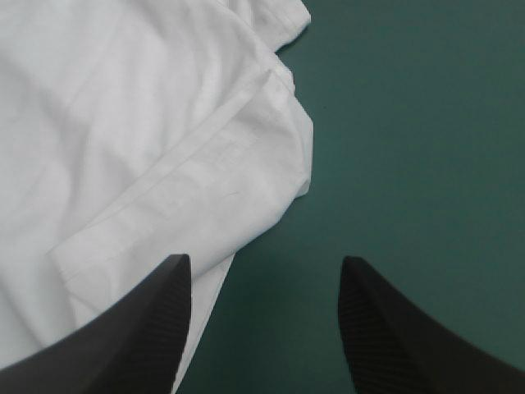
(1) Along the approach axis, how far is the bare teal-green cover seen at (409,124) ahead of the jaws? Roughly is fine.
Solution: Approx. 187 mm.
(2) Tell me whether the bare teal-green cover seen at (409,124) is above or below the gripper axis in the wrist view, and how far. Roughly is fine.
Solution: 5 mm up.
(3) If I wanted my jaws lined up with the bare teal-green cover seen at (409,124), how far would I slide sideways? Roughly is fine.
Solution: 105 mm right.
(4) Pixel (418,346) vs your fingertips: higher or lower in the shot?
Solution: Lower.
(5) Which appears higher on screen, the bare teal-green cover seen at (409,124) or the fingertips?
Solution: The bare teal-green cover seen at (409,124).
